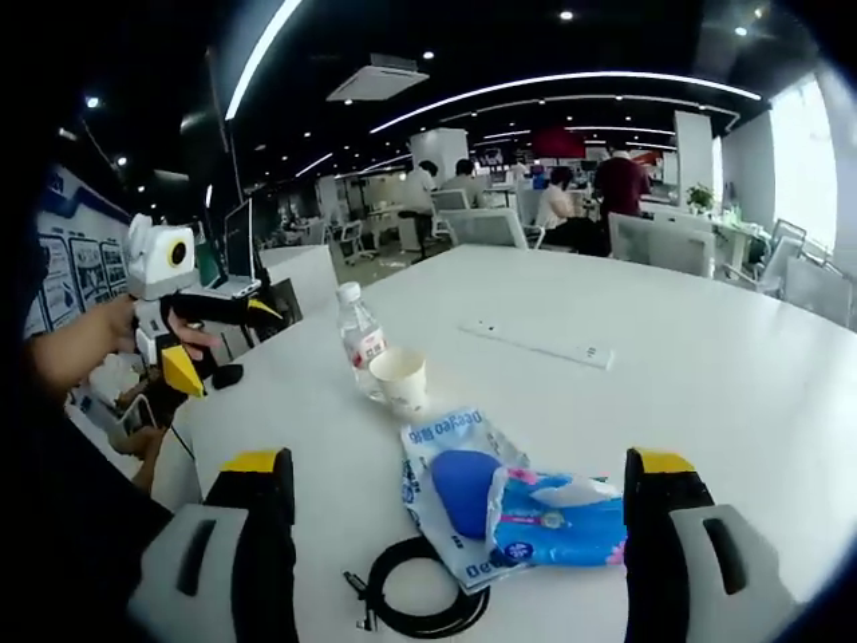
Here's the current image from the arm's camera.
The physical length of the white paper cup comes to roughly 95 mm.
Comparing the white paper cup and the white power strip, the more distant object is the white power strip.
As for the blue plastic packet at column 549, row 519 and the bottle, the farther away is the bottle.
